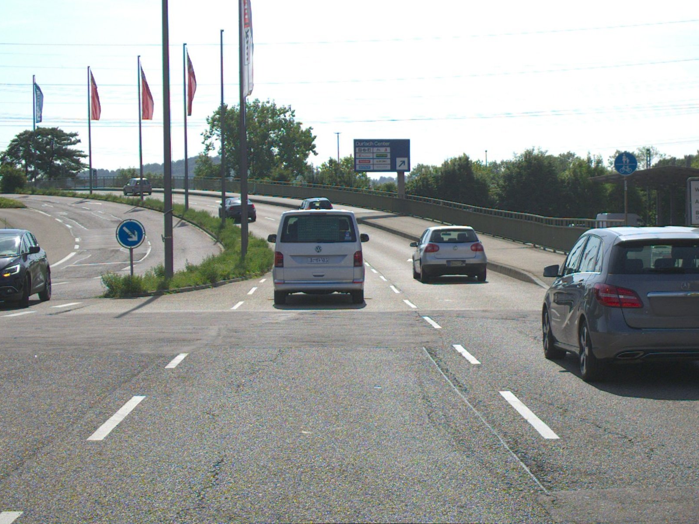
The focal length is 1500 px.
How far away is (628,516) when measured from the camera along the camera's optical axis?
7.77m

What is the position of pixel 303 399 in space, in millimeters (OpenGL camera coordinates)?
(-402, -1206, -13206)

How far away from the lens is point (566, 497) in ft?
27.7

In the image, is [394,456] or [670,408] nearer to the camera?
[394,456]

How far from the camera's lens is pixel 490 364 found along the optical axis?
16.4m

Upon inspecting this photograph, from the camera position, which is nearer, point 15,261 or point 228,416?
point 228,416

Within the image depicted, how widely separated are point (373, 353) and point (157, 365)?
2.86 meters

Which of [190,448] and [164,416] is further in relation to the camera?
[164,416]

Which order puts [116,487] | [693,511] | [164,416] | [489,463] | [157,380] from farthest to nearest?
1. [157,380]
2. [164,416]
3. [489,463]
4. [116,487]
5. [693,511]

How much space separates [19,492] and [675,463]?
4.08 meters

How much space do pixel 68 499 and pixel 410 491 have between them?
1.95 meters

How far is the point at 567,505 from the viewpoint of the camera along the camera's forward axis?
27.1 ft

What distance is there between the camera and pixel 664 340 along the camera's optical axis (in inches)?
541

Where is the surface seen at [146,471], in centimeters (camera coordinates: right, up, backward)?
(-126, -129, -933)

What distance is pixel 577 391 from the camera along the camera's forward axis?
13740 mm

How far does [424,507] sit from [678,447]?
2840 millimetres

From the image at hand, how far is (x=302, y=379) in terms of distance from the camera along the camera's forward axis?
14879 mm

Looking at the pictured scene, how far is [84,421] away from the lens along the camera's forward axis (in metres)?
11.6

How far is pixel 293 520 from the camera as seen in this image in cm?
777

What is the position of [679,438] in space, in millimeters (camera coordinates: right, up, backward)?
(2377, -1264, -10751)

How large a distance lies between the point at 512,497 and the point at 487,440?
227 centimetres

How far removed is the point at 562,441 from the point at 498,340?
8779mm

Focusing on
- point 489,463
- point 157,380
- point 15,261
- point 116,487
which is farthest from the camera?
point 15,261
